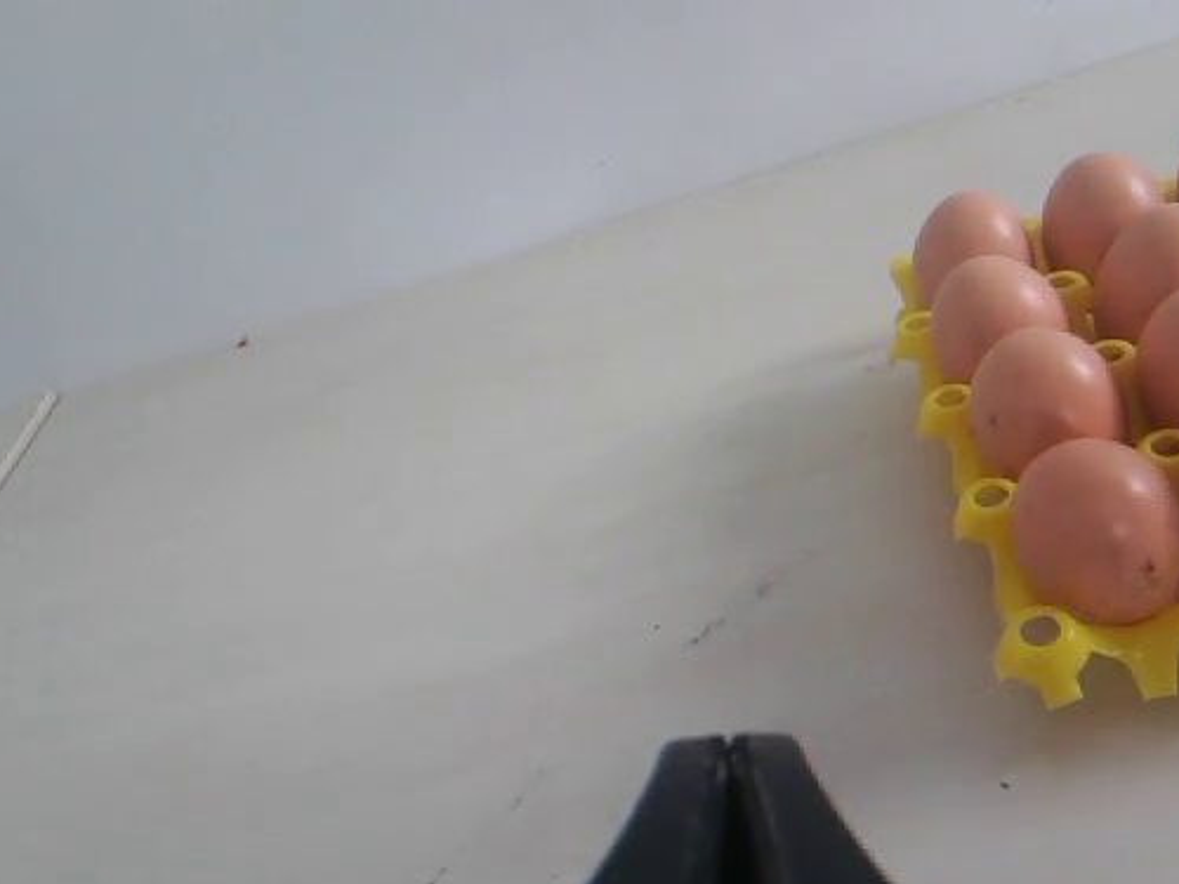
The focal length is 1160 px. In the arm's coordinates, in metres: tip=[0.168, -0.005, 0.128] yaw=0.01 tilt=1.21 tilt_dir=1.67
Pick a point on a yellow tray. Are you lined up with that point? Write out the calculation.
Yellow tray: at (1071, 663)
Going straight down, the gripper lands: below the picture
Error right in the picture ≈ 0.058 m
Error up in the picture ≈ 0.116 m
Picture right, in the arm's axes = (cos(yaw), sin(yaw)) = (cos(0.01), sin(0.01)) = (1.000, 0.010)
Picture up, in the arm's axes = (-sin(yaw), cos(yaw)) = (-0.010, 1.000)
Move = error right · picture right + error up · picture up = 0.058 · (1.000, 0.010) + 0.116 · (-0.010, 1.000) = (0.057, 0.117) m
Goal = tip + move = (0.168, -0.005) + (0.057, 0.117) = (0.225, 0.112) m
Length of the move = √(0.057² + 0.117²) = 0.130 m
Lined up (within 0.02 m)? 0.130 ≥ 0.02, so no
